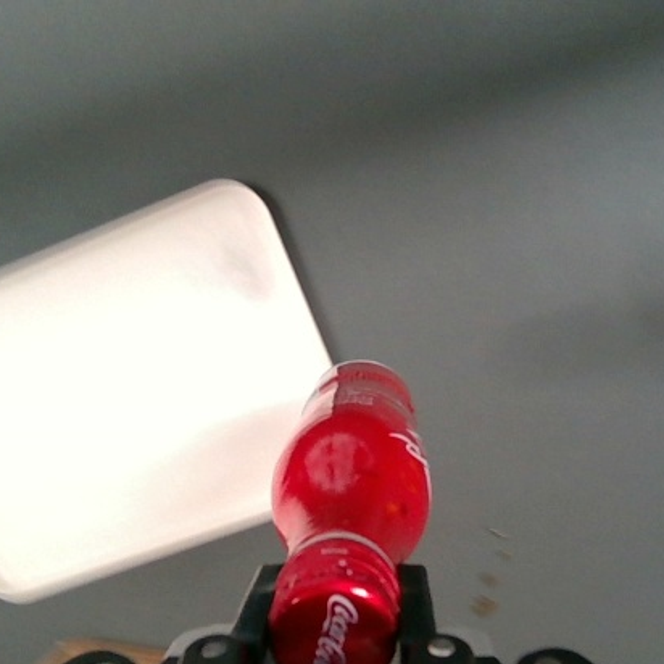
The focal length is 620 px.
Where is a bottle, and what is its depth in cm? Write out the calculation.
Location: (353, 476)
Opposite edges: (276, 525), (423, 528)
Size in the image = √((423 - 276)² + (528 - 525)²) = 147 px
Actual size ≈ 4.3 cm
Depth = focal length × actual size / size in the image = 620 × 4.3 / 147 = 18.1 cm
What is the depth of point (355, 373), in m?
0.238
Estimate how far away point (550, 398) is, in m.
0.507
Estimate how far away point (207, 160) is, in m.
0.469
